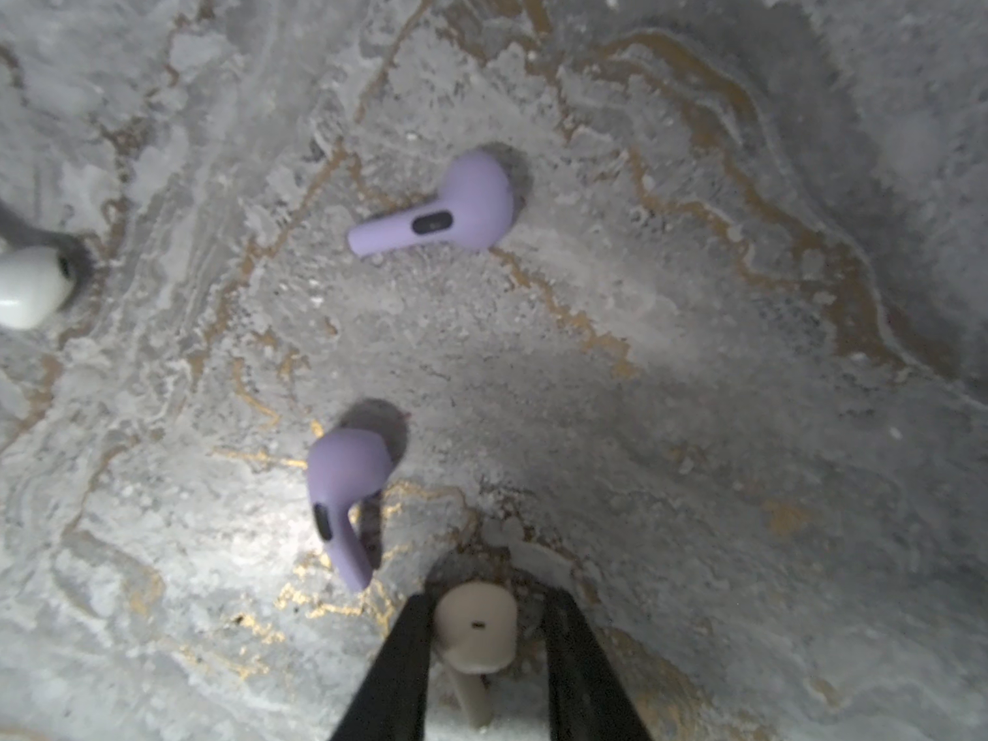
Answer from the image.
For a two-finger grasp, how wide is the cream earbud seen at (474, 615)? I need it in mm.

Approximately 15 millimeters.

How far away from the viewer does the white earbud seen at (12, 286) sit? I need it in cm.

The depth is 8.3 centimeters.

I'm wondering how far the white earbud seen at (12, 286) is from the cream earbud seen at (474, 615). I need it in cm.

Close to 10.7 centimeters.

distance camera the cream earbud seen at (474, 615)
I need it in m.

That's 0.089 meters.

